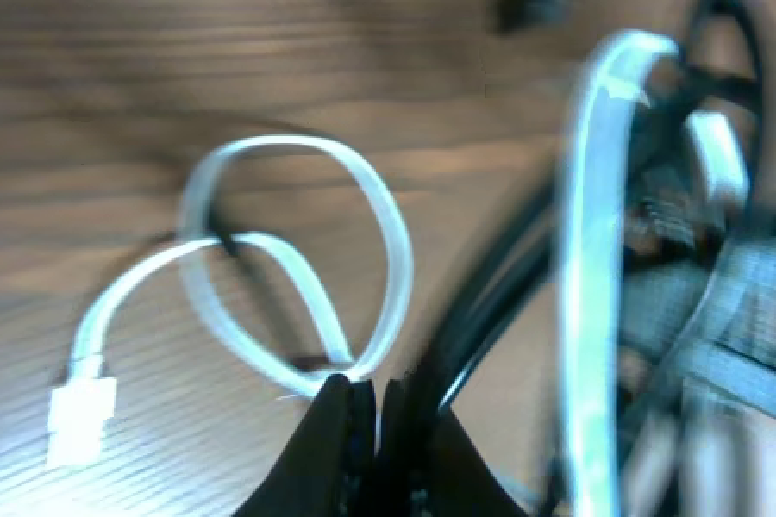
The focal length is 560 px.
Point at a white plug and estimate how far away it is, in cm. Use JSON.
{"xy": [83, 398], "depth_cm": 19.1}
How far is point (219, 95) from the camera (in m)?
0.230
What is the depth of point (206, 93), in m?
0.227
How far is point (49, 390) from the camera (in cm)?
18.6
